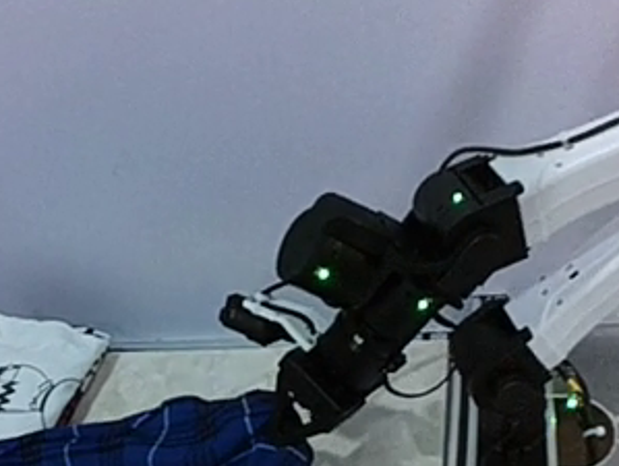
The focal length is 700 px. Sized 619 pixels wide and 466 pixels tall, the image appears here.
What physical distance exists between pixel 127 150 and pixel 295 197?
0.668ft

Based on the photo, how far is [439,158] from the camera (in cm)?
73.6

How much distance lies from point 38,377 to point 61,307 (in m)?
0.210

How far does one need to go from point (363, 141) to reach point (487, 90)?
0.468 ft

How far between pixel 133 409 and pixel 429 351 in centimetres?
35.4

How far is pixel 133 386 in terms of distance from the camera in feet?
2.744

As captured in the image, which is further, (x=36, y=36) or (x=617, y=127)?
(x=36, y=36)

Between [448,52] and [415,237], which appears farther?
[448,52]

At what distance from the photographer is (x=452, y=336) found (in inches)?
23.73

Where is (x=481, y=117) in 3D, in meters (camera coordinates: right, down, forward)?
(0.175, -0.119, 0.700)

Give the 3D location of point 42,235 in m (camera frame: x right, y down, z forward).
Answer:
(-0.359, -0.001, 0.903)

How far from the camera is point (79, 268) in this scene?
3.027 feet

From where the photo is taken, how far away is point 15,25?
73.1 cm

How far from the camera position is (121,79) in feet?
2.464

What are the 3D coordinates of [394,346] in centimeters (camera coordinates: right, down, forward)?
(6.4, 8.5, 52.4)

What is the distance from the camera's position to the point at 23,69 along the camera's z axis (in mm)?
761

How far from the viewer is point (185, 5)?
2.263 feet

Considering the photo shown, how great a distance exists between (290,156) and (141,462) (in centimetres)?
36.4

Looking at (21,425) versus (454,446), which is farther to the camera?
(21,425)

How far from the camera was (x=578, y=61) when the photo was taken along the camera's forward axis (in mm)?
646

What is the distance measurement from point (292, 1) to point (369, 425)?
0.434 m

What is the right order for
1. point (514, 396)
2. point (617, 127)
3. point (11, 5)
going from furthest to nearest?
point (11, 5) → point (514, 396) → point (617, 127)

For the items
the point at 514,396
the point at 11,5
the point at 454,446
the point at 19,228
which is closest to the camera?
the point at 514,396
